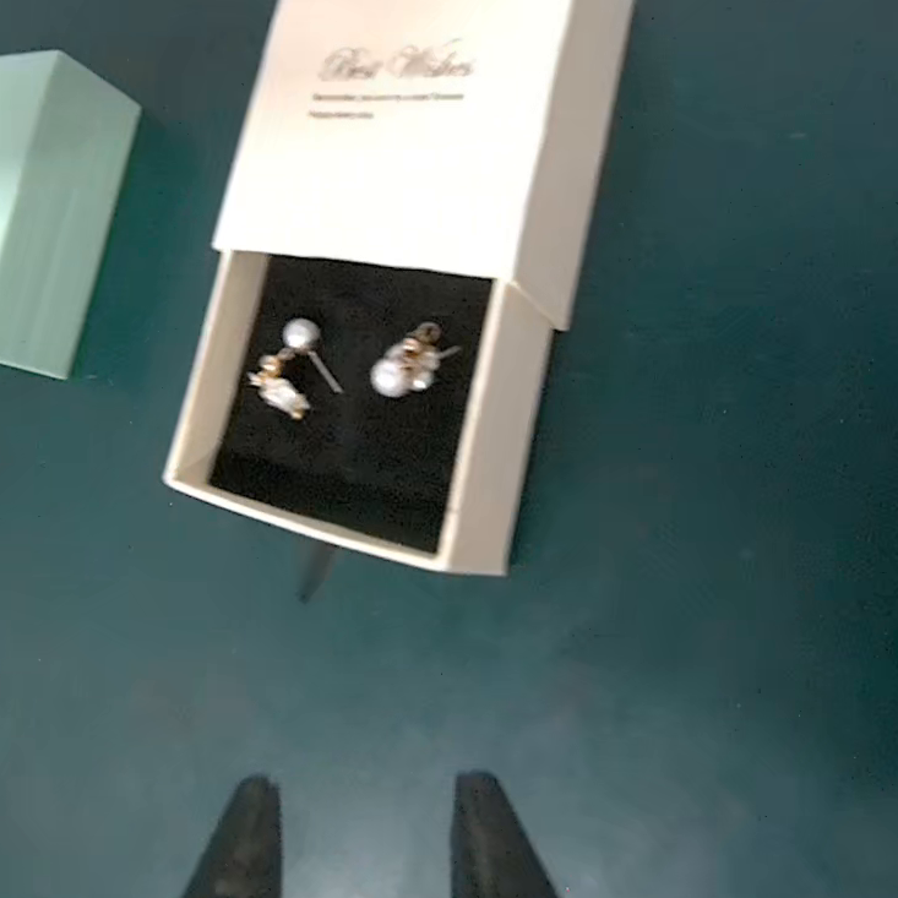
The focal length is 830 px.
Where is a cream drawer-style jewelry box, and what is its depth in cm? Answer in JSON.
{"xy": [426, 126], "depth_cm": 17.8}
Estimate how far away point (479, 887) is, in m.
0.084
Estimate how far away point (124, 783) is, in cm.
22.6
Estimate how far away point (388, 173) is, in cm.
18.0
